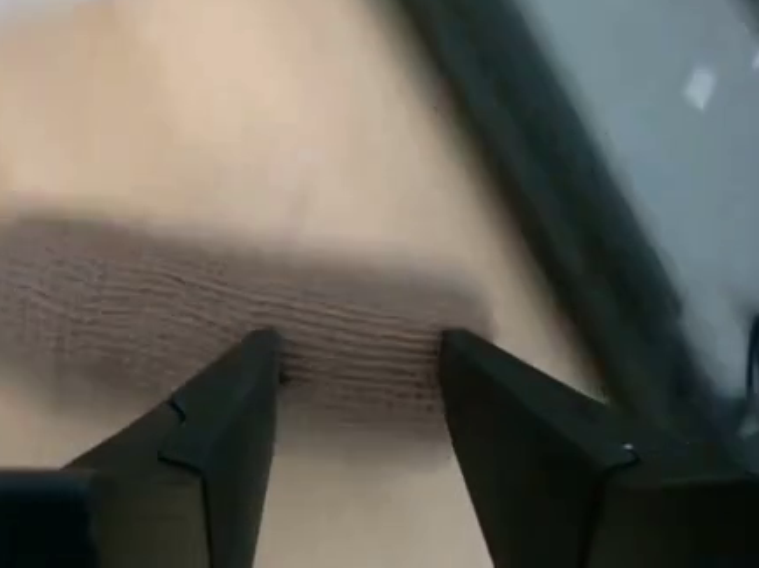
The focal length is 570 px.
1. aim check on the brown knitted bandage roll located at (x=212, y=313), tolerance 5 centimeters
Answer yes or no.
yes
